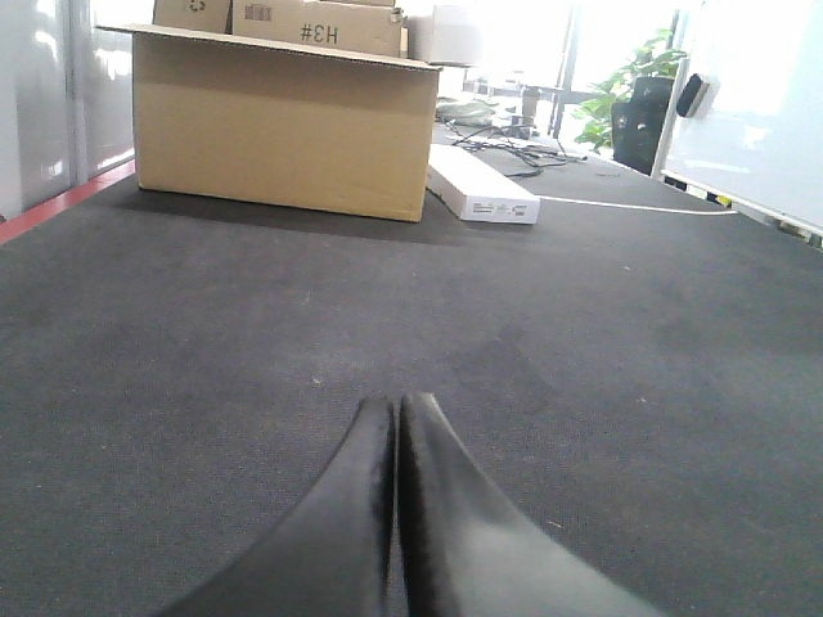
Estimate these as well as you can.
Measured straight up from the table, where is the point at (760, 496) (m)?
Approximately 0.000 m.
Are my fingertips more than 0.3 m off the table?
No.
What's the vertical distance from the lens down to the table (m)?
Approximately 0.251 m.
